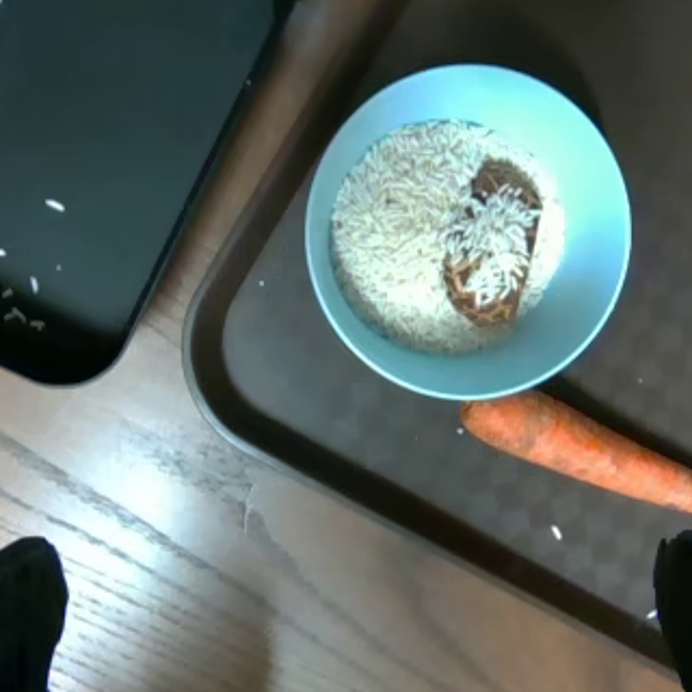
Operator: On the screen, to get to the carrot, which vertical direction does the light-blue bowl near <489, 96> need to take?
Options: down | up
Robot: down
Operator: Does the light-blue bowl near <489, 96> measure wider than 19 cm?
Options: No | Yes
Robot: No
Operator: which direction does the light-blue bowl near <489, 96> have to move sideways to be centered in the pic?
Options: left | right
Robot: left
